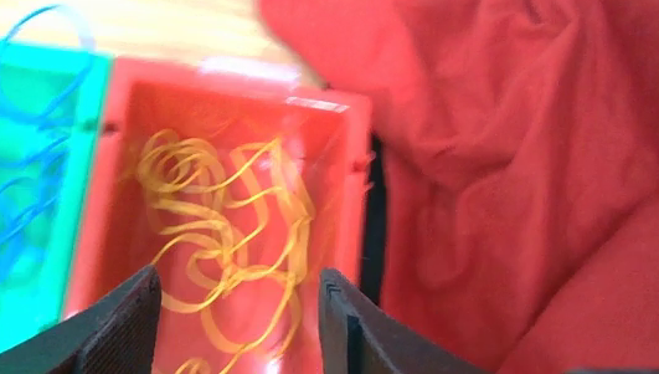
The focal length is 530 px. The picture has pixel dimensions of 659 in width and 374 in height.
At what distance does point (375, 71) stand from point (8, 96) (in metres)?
0.195

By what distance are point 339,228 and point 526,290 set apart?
4.28 inches

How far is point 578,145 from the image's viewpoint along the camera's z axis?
1.026 ft

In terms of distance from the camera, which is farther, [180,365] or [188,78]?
[180,365]

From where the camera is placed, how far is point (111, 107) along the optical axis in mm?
226

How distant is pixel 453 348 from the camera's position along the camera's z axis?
29.8 centimetres

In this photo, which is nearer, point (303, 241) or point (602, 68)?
point (303, 241)

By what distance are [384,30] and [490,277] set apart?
14.7 cm

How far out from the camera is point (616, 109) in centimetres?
31.7

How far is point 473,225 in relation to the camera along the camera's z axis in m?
0.301

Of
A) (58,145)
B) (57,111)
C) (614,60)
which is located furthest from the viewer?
(614,60)

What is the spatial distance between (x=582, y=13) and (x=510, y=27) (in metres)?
0.036

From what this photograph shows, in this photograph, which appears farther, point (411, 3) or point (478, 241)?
point (411, 3)

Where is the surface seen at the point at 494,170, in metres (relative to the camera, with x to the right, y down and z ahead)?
(0.085, -0.008, 0.293)

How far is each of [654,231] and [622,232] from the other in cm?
1.5

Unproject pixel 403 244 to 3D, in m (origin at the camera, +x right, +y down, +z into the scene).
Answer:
(0.040, 0.032, 0.303)

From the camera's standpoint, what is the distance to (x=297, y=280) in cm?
28.9

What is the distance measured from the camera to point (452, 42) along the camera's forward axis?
1.098ft

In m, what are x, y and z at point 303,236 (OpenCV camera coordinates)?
(-0.015, 0.027, 0.286)

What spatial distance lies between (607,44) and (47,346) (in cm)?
32.2

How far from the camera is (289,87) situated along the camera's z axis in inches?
9.66

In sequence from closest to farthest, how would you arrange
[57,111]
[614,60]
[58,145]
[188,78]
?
[188,78]
[57,111]
[58,145]
[614,60]

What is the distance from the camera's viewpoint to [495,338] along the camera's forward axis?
28.8 cm
